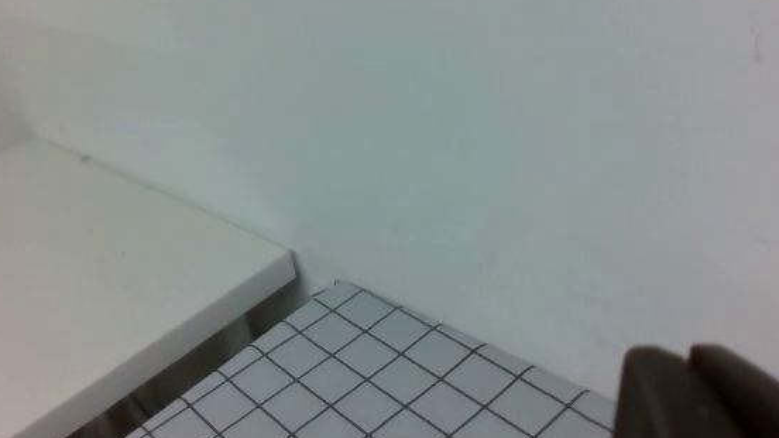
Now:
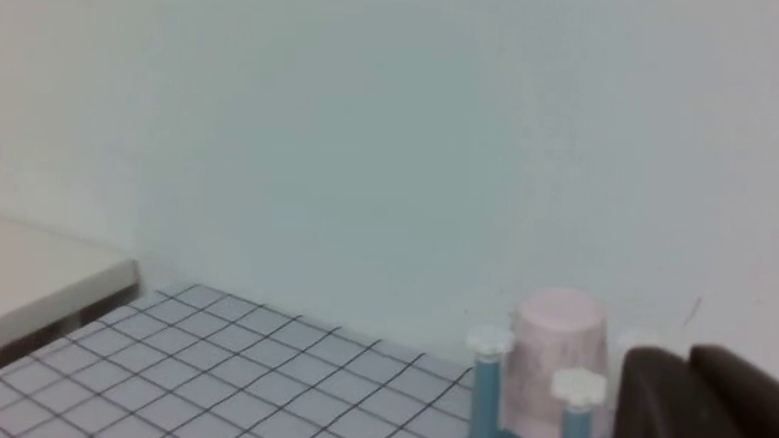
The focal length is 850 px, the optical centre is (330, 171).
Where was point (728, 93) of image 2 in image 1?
out of view
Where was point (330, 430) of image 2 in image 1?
out of view
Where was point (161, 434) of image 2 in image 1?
out of view
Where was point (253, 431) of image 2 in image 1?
out of view
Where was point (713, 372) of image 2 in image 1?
on the gripper
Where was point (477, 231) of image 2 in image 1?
hidden
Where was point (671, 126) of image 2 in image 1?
out of view
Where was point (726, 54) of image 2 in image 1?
out of view
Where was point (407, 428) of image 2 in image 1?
out of view
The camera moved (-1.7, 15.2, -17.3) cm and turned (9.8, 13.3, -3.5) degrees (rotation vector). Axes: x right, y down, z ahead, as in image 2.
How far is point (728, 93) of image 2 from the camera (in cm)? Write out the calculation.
In image 1: out of view, so can't triangulate
Depth by eye ≈ 50.4 cm
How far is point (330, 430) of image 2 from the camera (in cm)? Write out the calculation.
In image 1: out of view, so can't triangulate
Depth by eye ≈ 58.4 cm
